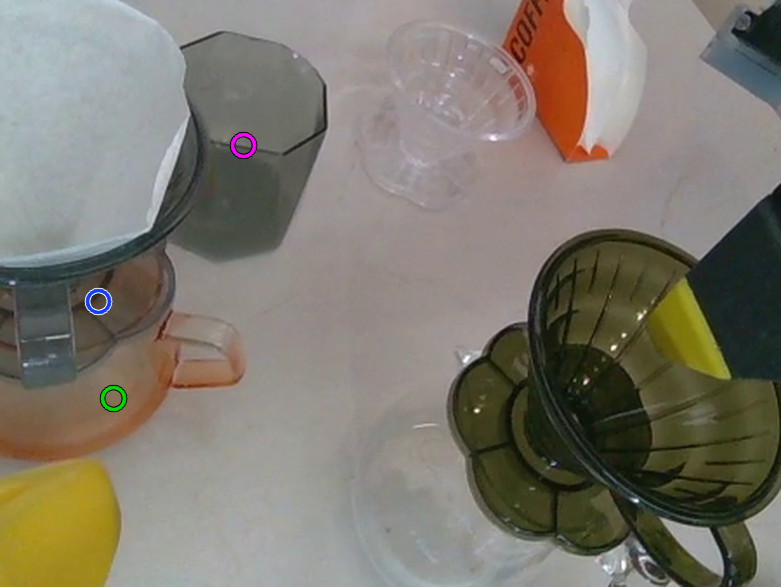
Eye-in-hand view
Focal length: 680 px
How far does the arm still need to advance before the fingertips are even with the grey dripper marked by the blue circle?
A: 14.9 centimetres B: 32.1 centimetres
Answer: A
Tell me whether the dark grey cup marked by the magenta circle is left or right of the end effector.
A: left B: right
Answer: A
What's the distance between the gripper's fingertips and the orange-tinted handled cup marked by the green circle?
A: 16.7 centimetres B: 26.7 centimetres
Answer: B
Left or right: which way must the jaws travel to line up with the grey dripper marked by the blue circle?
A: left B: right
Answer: A
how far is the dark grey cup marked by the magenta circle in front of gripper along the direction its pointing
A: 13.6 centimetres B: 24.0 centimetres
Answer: B
